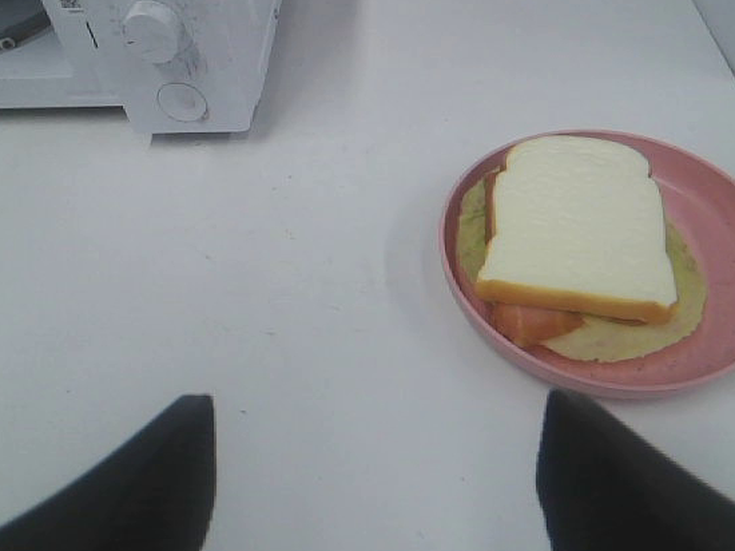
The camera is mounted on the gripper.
distance camera to the sandwich at pixel [577, 232] ... 392 millimetres
point [529, 285] distance to camera ... 373 millimetres
point [24, 75] depth from viewpoint ... 528 millimetres
point [132, 349] distance from viewpoint ... 419 millimetres
point [576, 167]–the sandwich at pixel [577, 232] distance ... 55 millimetres
